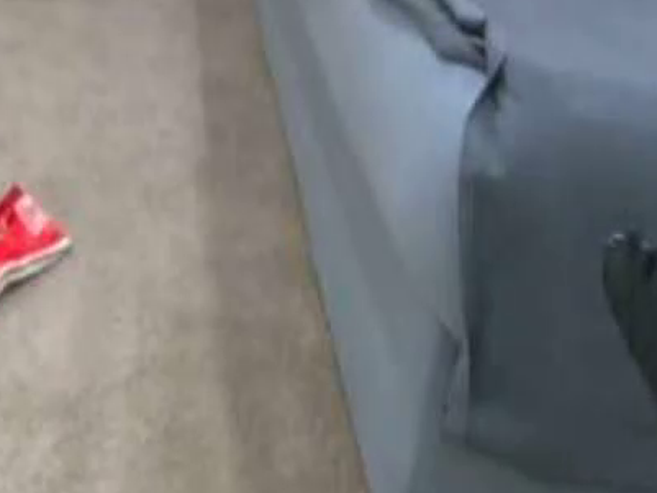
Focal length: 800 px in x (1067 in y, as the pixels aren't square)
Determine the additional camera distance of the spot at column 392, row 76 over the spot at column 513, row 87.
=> About 11.3 centimetres
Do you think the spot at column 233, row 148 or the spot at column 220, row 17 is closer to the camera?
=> The spot at column 233, row 148
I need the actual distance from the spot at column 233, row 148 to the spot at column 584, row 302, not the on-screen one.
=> About 73.0 centimetres
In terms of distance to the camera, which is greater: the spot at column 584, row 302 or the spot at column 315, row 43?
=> The spot at column 315, row 43
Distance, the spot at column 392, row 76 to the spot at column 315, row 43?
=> About 26.4 centimetres
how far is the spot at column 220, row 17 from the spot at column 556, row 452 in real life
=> About 118.8 centimetres
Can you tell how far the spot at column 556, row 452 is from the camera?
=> About 50.1 centimetres
